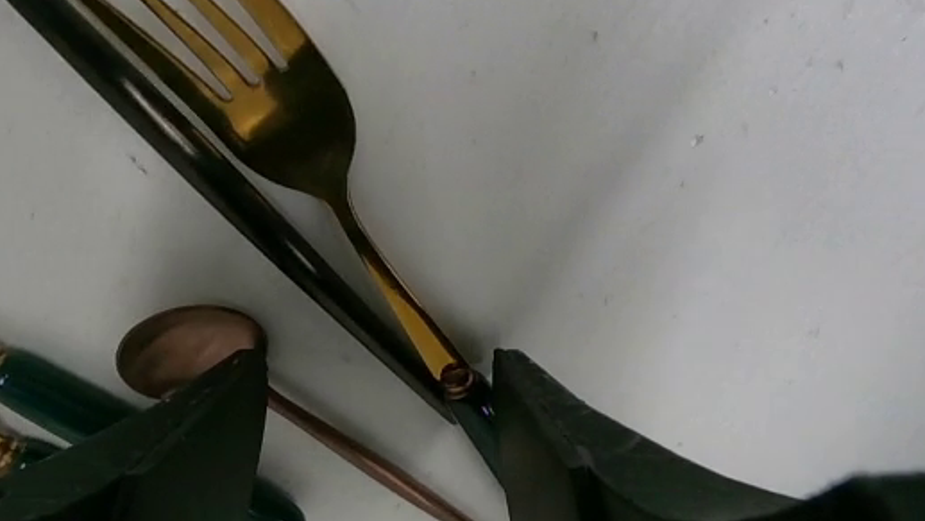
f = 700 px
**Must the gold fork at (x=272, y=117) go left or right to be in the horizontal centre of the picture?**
right

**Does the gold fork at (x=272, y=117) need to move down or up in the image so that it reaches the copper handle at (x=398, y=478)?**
down

